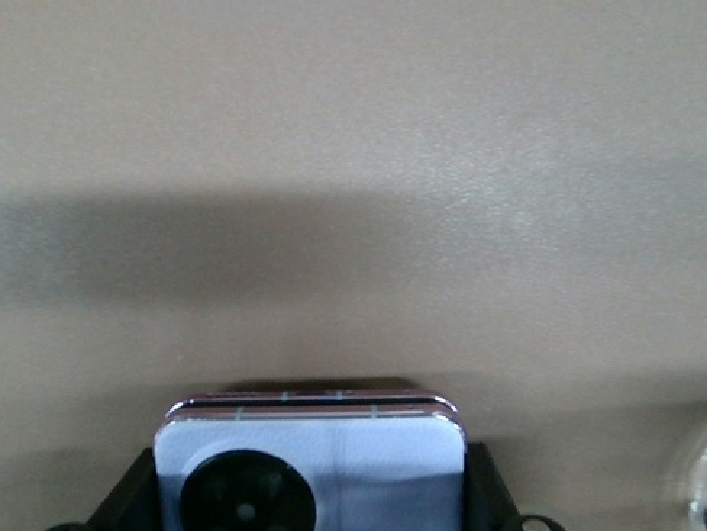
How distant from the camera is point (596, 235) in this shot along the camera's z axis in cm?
15.6

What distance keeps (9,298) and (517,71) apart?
5.96 inches

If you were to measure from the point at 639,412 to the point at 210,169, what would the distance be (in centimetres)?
13.9

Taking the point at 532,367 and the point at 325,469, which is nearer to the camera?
the point at 325,469

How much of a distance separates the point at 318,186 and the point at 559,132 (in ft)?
0.223

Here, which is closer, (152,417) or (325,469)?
(325,469)

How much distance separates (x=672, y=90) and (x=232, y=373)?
14.5 cm

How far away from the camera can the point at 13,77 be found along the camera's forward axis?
14.7cm

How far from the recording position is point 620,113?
0.504 ft

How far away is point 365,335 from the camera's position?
156mm

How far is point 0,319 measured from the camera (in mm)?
151

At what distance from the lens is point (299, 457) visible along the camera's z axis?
0.437 feet

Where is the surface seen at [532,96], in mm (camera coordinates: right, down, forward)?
(49, -46, 152)

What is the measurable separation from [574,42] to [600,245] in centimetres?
5.6

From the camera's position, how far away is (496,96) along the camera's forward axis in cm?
15.2

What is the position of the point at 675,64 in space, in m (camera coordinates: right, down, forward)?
(0.089, -0.056, 0.153)

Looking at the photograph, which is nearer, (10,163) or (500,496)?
(500,496)

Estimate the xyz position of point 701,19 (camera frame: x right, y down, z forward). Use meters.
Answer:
(0.096, -0.068, 0.152)

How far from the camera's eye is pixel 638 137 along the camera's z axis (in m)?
0.154

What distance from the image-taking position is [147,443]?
0.510 feet

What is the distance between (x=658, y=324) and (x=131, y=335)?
14.7cm
